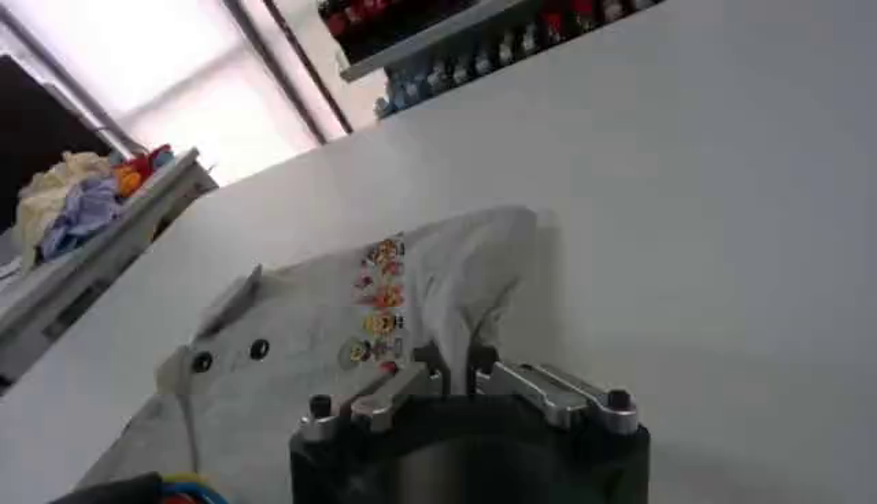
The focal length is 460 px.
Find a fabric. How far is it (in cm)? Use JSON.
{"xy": [89, 210], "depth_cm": 104.5}
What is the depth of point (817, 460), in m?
0.14
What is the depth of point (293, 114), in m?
2.26
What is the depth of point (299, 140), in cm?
235.8
